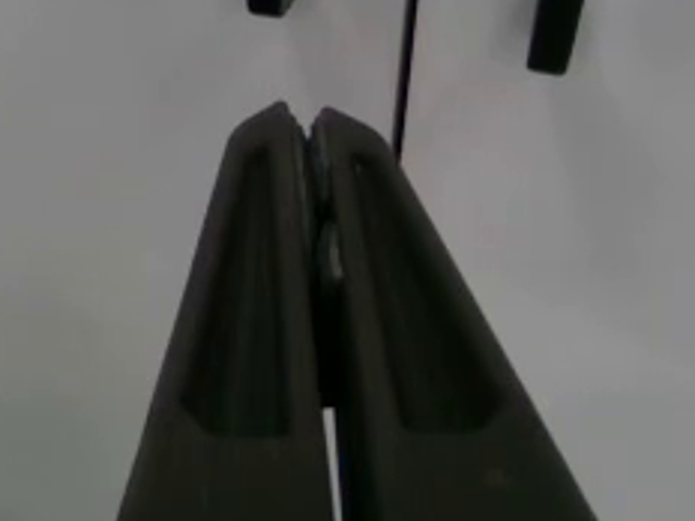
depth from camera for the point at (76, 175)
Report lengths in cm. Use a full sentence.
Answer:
From the lens, the point at (76, 175) is about 36.6 centimeters away.
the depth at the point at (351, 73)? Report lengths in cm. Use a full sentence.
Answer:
The distance from the camera to the point at (351, 73) is 30.2 centimeters.
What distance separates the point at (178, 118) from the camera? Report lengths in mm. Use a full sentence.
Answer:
Relative to the camera, the point at (178, 118) sits at a depth of 333 millimeters.
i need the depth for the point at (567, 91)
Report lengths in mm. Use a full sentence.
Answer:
The point at (567, 91) sits 289 millimeters from the camera.
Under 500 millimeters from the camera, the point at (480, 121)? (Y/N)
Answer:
Y
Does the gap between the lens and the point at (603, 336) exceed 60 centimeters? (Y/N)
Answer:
N
